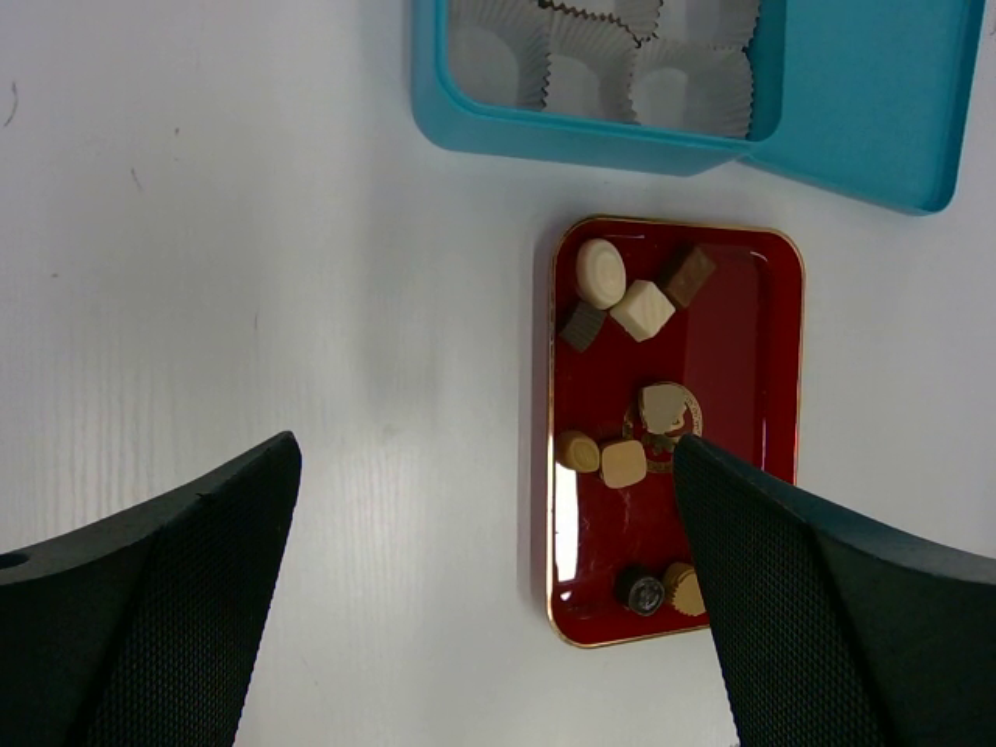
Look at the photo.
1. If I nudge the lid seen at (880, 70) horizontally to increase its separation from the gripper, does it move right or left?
right
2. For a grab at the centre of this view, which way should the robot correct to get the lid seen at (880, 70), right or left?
right
